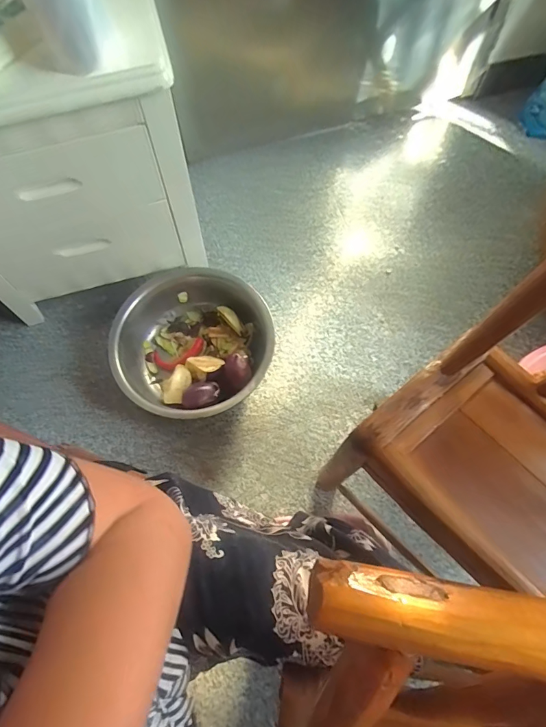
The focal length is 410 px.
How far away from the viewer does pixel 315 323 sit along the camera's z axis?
0.988 metres

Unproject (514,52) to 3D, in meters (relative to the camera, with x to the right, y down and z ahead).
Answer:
(0.645, -0.833, 1.231)

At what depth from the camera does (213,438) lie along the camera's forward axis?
861mm

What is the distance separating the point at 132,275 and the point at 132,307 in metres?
0.083

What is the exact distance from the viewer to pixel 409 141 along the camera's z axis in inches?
50.46

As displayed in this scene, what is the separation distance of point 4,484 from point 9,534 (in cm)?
2.3

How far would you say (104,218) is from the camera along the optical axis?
0.762 m

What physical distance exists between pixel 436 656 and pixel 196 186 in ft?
3.884

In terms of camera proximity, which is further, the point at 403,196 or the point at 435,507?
the point at 403,196

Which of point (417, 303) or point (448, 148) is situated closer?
point (417, 303)

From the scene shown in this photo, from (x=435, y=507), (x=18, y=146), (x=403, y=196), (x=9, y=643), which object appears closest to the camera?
(x=9, y=643)

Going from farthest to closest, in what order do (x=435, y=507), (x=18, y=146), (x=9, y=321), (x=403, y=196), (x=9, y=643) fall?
1. (x=403, y=196)
2. (x=9, y=321)
3. (x=18, y=146)
4. (x=435, y=507)
5. (x=9, y=643)

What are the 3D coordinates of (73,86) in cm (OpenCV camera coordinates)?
(-26.4, -36.0, 54.6)

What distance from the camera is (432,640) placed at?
0.623ft

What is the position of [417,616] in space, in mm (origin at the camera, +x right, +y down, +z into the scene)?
(70, 123, 193)

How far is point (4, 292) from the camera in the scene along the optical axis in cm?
82.9

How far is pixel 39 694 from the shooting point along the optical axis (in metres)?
0.141

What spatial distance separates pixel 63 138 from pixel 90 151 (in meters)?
0.045

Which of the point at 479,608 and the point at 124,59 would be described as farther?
the point at 124,59

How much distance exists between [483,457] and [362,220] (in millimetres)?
751

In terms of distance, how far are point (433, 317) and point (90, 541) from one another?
3.117 ft

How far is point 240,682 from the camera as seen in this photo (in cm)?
67.8

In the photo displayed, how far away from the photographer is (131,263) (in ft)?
2.883
